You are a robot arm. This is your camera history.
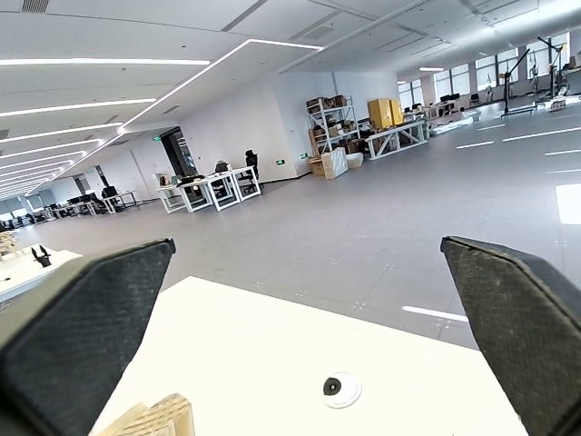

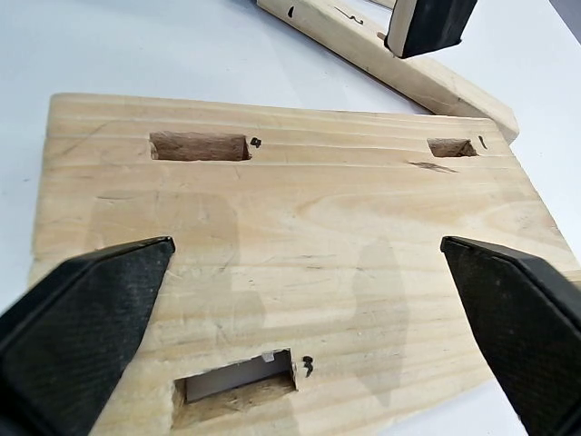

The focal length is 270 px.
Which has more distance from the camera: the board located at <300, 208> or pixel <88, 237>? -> The board located at <300, 208>.
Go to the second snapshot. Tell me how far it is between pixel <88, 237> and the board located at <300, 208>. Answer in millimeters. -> 80 mm.
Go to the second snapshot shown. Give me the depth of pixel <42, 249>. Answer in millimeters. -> 93 mm.
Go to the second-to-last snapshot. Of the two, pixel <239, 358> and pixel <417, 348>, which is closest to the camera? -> Pixel <417, 348>.
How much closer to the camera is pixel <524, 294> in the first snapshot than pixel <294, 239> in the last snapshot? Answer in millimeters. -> 56 mm.
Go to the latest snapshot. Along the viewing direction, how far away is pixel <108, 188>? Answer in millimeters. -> 106 mm.
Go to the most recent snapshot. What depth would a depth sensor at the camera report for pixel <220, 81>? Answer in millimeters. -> 179 mm.
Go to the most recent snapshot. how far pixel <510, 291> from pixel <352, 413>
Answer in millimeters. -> 66 mm.
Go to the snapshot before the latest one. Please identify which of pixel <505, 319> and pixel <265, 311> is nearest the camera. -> Pixel <505, 319>.
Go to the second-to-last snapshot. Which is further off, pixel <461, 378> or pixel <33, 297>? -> Pixel <461, 378>.
